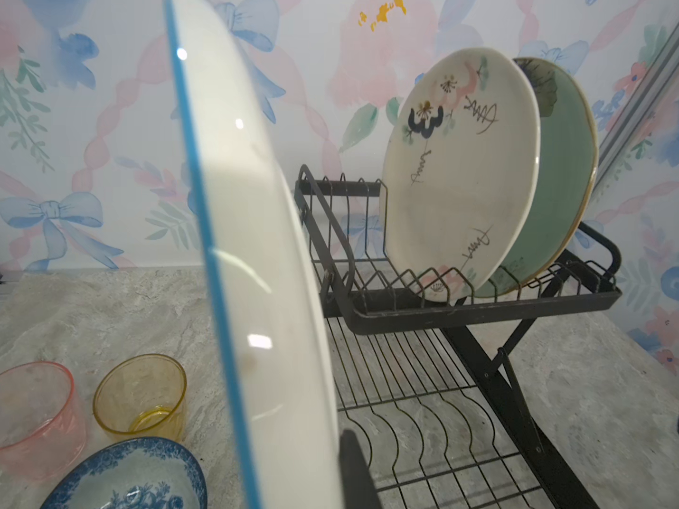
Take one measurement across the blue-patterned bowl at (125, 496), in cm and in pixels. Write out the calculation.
Real size ≈ 11.3 cm
Opposite edges: (52, 490), (206, 490)
Apparent size = 206 − 52 = 154 px
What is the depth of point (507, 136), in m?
0.23
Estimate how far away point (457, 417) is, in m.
0.45
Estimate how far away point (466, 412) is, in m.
0.45
